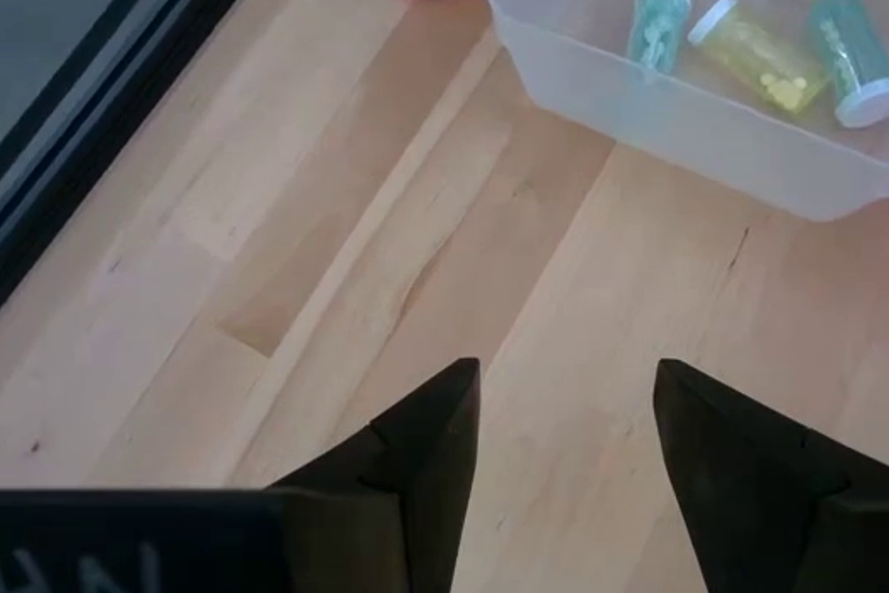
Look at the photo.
Input: If you stretched a string from the yellow vial at [769, 63] straight to the white cap at [878, 98], how long would it be (metres)?
Output: 0.053
Input: Let's figure out how wide the yellow vial is. Measure in metres.
Output: 0.027
Input: Whats the length of the yellow vial
Measure in metres.
Output: 0.065
Input: What's the range from the camera to the white cap at [878, 98] (metres)?
Output: 0.237
